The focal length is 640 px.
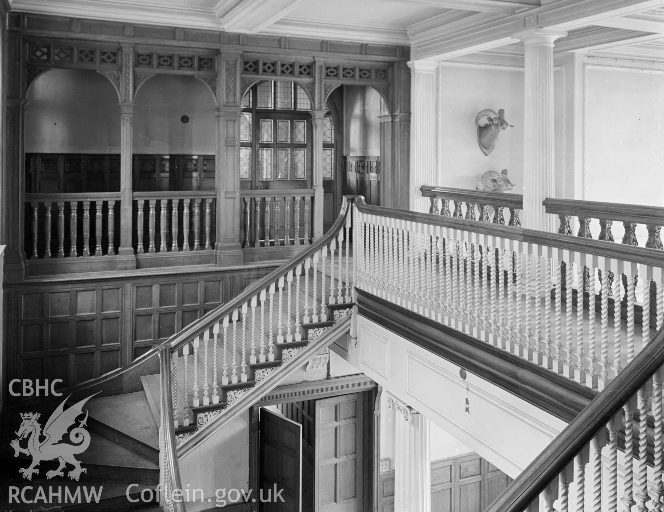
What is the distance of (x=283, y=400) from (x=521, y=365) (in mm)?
4622

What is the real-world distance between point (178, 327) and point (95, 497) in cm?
242

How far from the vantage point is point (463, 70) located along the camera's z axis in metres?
9.09

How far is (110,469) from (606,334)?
16.1 feet

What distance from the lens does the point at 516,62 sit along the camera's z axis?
938 cm

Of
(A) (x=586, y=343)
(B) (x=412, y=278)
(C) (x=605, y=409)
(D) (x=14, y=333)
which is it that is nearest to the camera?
(C) (x=605, y=409)

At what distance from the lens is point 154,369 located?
7875 millimetres

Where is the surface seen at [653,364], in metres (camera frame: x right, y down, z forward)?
(1.29, 0.43, 2.58)

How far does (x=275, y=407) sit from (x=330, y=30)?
18.6 feet

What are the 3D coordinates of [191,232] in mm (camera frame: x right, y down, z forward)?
(-2129, -353, 9750)

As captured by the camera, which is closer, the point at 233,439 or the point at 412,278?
the point at 412,278

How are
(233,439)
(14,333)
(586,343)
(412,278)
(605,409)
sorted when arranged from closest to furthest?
(605,409) < (586,343) < (412,278) < (14,333) < (233,439)

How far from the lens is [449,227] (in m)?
5.35

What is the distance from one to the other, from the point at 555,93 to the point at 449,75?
1523 millimetres

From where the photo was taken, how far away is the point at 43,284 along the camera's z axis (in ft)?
24.0

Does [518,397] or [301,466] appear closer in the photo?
[518,397]

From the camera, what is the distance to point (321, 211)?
8844 millimetres

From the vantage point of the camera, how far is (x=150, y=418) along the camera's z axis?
279 inches

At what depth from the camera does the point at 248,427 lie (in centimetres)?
869

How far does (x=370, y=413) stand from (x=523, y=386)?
5160 millimetres

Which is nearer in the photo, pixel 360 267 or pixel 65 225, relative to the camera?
pixel 360 267

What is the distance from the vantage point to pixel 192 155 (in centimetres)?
976

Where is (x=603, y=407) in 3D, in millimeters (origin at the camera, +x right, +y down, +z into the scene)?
(1077, 602, 2557)
